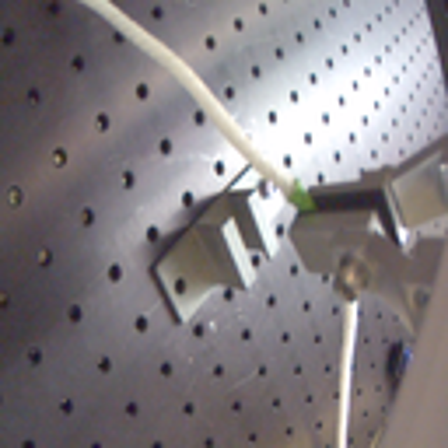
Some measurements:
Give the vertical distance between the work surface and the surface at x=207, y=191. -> About 0 millimeters.
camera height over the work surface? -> About 175 millimeters.
